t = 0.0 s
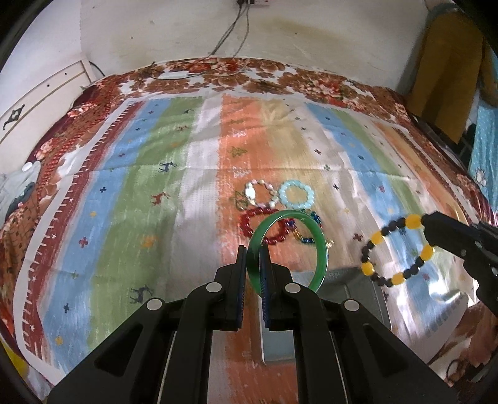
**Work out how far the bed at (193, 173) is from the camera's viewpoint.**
338 millimeters

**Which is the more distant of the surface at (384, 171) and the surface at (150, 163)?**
The surface at (384, 171)

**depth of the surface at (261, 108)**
545 millimeters

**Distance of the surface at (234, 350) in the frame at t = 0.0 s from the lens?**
168 millimeters

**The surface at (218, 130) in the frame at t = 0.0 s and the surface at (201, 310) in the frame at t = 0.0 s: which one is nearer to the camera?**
The surface at (201, 310) in the frame at t = 0.0 s

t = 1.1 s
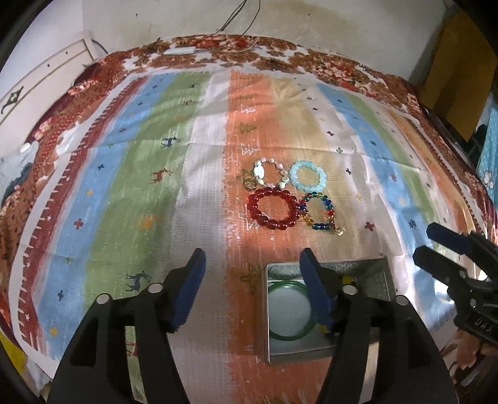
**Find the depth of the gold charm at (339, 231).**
257 millimeters

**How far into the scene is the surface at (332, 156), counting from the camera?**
343 millimeters

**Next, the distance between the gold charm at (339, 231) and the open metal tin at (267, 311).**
178 millimeters

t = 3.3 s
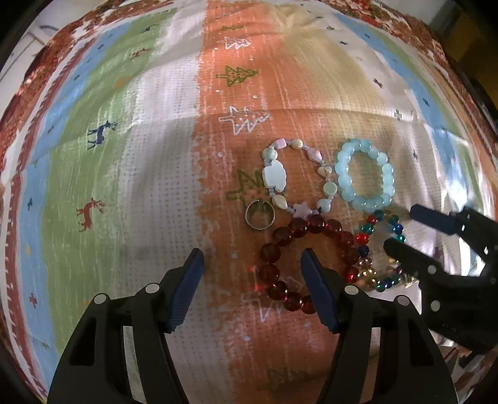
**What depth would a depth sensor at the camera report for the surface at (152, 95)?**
147 millimeters

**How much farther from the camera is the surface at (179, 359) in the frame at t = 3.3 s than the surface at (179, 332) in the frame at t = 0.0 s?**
42 millimeters

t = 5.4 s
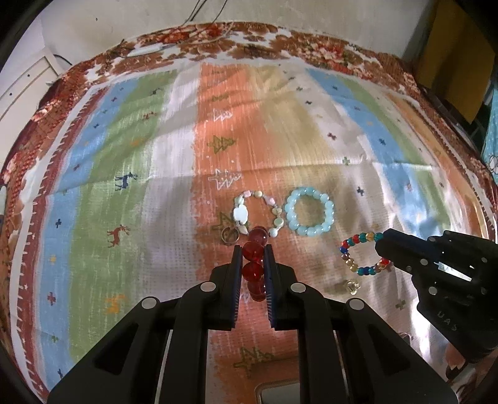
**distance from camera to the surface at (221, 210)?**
219 millimeters

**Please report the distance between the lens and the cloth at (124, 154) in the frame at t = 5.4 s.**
243 millimeters

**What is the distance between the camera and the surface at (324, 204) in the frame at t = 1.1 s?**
280 millimeters

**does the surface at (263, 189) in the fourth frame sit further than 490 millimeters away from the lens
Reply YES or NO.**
NO

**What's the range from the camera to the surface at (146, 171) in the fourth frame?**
233 millimeters

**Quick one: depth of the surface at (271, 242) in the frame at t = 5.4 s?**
204 millimeters

